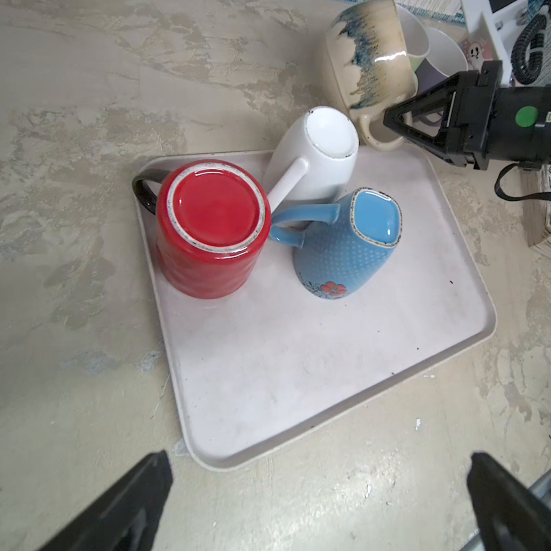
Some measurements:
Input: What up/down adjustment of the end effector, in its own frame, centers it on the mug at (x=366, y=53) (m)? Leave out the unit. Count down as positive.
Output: -0.119
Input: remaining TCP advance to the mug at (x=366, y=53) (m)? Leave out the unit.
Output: 0.325
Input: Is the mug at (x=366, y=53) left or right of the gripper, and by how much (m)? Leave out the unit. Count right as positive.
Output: +0.047
